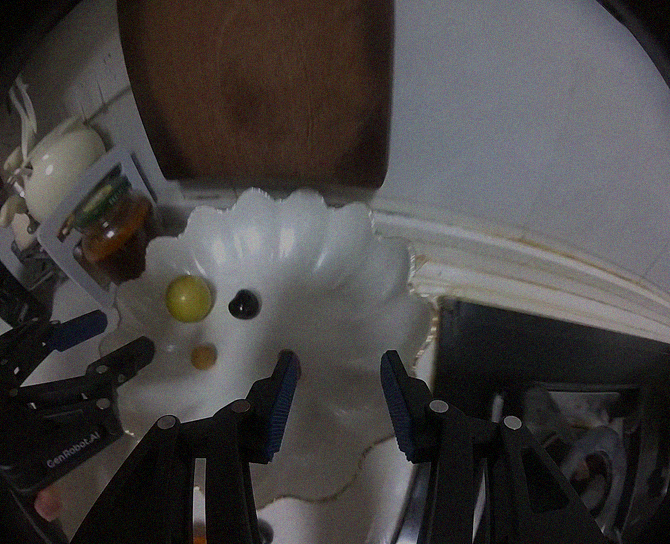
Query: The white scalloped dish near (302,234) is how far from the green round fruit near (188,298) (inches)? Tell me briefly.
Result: About 5 inches, straight-line.
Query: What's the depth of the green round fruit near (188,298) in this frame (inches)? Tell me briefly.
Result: About 8 inches from the camera.
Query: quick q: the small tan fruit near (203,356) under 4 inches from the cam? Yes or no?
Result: No.
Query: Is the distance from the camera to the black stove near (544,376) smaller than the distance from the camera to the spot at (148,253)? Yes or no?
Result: Yes.
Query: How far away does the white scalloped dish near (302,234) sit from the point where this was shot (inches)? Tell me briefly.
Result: 10 inches or so.
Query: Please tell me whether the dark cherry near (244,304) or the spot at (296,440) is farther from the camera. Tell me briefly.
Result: The dark cherry near (244,304) sits farther back.
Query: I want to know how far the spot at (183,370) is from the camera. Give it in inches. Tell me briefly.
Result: Roughly 8 inches.
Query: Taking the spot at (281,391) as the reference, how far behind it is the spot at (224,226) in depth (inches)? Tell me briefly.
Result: Close to 7 inches.
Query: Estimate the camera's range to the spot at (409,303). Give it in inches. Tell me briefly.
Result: Roughly 7 inches from the viewpoint.
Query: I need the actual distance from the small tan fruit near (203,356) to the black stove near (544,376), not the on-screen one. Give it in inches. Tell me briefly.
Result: Roughly 13 inches.
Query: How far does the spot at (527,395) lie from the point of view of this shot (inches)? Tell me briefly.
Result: Maybe 5 inches.
